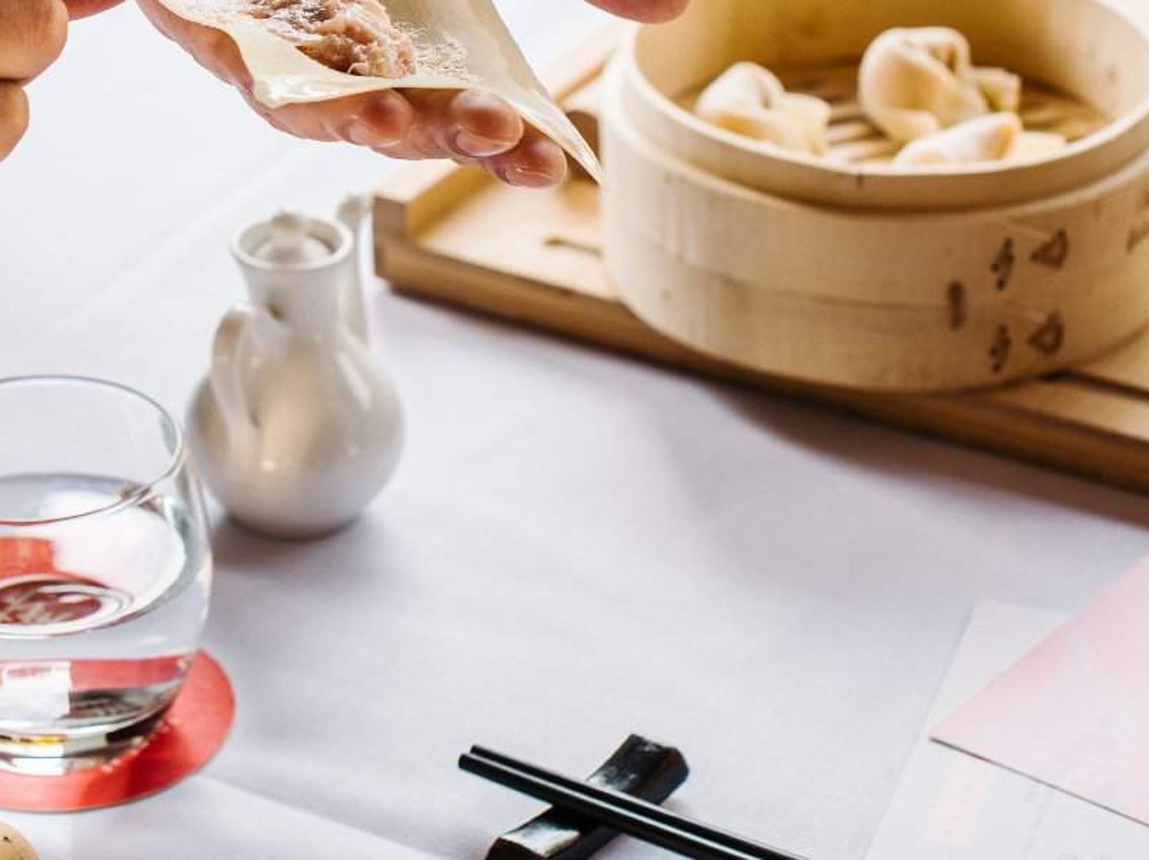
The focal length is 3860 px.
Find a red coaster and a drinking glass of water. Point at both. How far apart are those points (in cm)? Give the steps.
Red coaster: at (81, 787), depth ≈ 95.2 cm
Drinking glass of water: at (45, 566), depth ≈ 92.7 cm
Gap across the image ≈ 5.8 cm
Depth gap = 95.2 - 92.7 = 2.5 cm
Total distance = √(gap across the image² + depth gap²) = √(5.8² + 2.5²) = 6.3 cm
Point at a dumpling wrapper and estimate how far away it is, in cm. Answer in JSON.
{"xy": [412, 2], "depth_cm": 105.6}
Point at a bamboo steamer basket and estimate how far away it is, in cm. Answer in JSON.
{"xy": [882, 220], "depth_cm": 105.5}
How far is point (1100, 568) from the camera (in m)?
1.018
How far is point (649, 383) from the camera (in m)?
1.113
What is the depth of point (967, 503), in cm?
104.7
